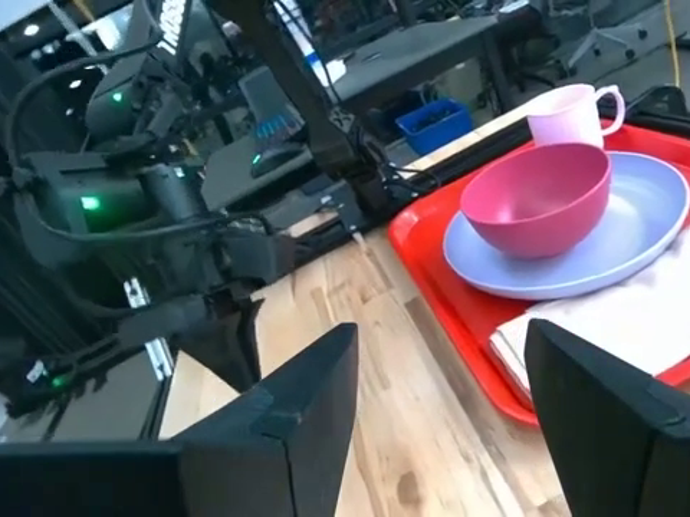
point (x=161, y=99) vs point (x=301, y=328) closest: point (x=161, y=99)
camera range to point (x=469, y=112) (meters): 3.586
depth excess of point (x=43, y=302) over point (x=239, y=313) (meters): 2.688
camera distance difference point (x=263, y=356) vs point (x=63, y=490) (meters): 0.556
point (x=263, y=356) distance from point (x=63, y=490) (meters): 0.571
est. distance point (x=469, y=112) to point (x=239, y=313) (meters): 3.558
